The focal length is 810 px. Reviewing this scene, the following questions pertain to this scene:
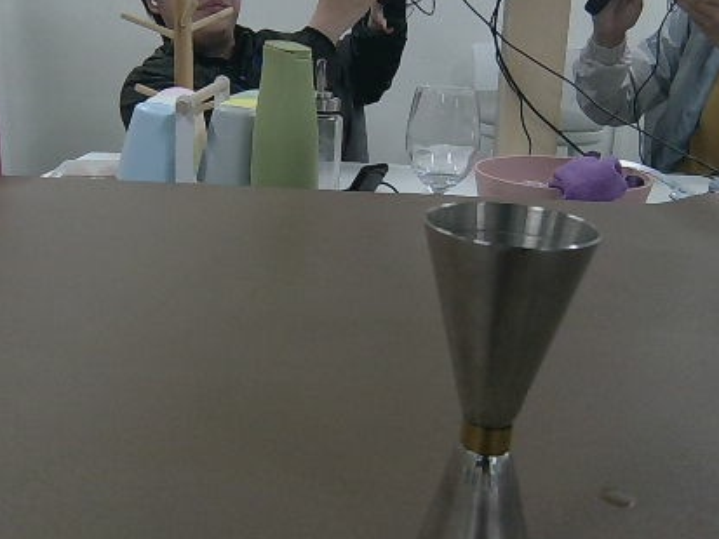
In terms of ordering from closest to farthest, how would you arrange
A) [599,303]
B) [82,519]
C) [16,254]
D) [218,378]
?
[82,519], [218,378], [599,303], [16,254]

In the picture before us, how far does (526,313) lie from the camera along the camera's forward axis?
0.689ft

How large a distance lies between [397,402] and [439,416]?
0.069 feet

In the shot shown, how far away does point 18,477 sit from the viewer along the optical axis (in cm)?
30.0

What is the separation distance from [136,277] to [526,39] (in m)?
0.954

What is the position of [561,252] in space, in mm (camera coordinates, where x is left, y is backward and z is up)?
(-50, -201, 4)

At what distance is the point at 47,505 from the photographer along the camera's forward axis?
28.5 cm

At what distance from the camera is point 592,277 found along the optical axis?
0.553m

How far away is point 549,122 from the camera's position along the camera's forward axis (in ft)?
4.339

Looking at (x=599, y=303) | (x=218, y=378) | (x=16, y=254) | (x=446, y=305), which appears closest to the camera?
(x=446, y=305)

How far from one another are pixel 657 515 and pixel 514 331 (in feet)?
0.425

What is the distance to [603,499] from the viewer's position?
1.003 feet

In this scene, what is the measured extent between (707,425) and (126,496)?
246 mm

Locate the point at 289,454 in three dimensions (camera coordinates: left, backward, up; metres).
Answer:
(0.028, -0.325, -0.073)

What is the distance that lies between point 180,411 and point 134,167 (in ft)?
1.798

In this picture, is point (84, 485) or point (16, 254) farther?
point (16, 254)

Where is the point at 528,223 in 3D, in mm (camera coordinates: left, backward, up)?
(-48, -234, 13)

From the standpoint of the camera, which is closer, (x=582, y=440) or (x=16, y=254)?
(x=582, y=440)

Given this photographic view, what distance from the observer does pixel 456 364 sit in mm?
232

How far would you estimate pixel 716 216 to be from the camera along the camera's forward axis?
0.717 metres

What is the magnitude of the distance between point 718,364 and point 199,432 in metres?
0.266

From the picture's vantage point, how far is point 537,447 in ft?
1.111

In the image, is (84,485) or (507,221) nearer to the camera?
(507,221)
